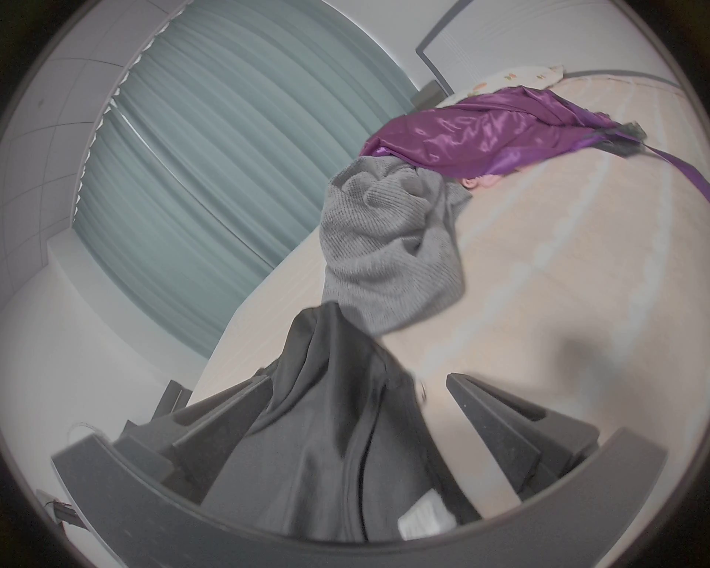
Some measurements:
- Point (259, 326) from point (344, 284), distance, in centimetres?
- 40.1cm
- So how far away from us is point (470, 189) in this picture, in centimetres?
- 22.0cm from the camera.
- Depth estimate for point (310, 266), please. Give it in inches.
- I'd say 20.1in.
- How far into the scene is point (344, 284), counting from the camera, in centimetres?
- 18.8cm, roughly.
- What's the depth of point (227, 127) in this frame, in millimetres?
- Its depth is about 929mm.
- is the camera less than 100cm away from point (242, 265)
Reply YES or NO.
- NO.
